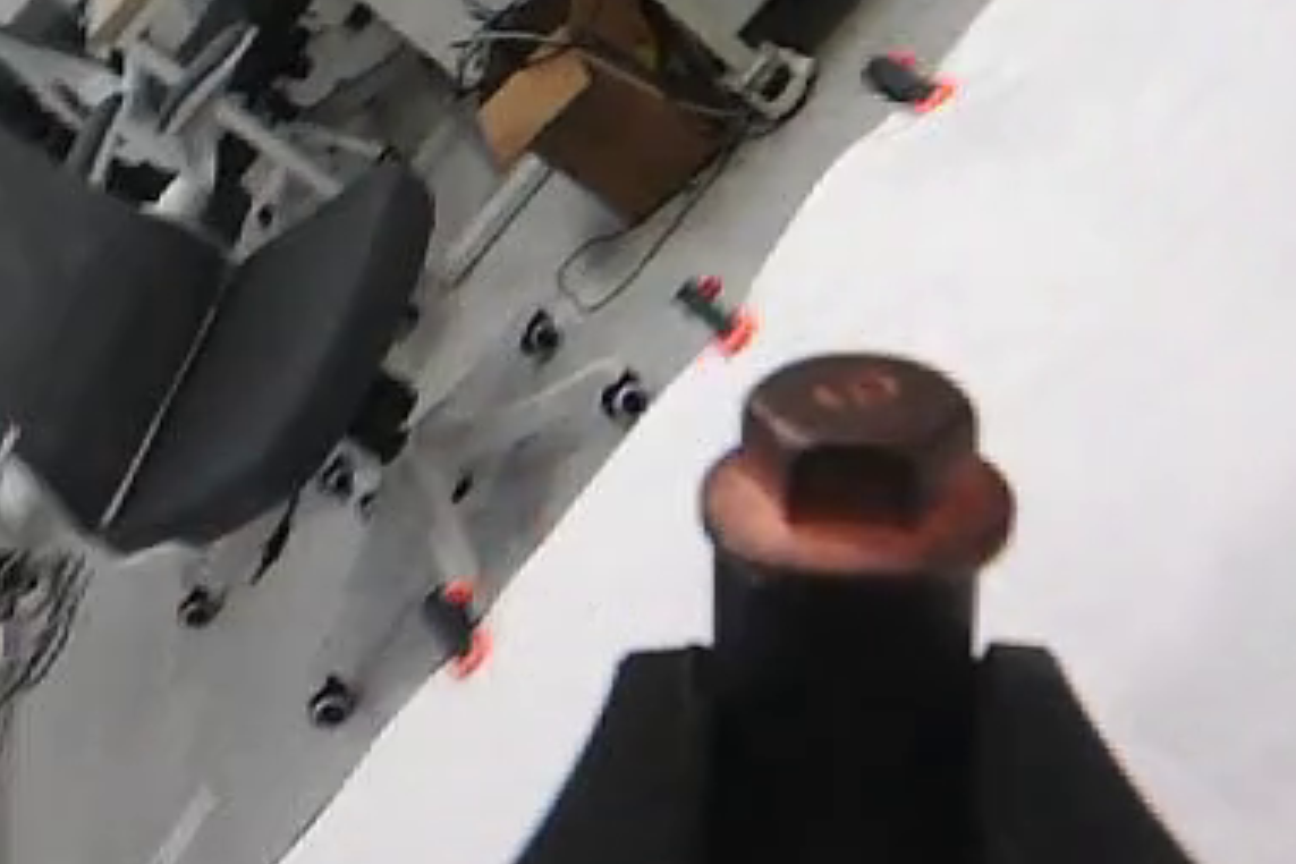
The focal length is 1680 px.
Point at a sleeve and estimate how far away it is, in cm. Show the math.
Position in the image: (841, 777)
Endpoints: (704, 744), (969, 752)
Size in the image = sqrt((969 - 704)^2 + (752 - 744)^2) = 265 px
Physical size: about 1.6 cm
Depth = focal length * physical size / size in the image = 1680 * 1.6 / 265 = 10.1 cm
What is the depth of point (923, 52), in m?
2.35
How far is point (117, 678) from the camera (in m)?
3.11
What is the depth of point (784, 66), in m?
2.58
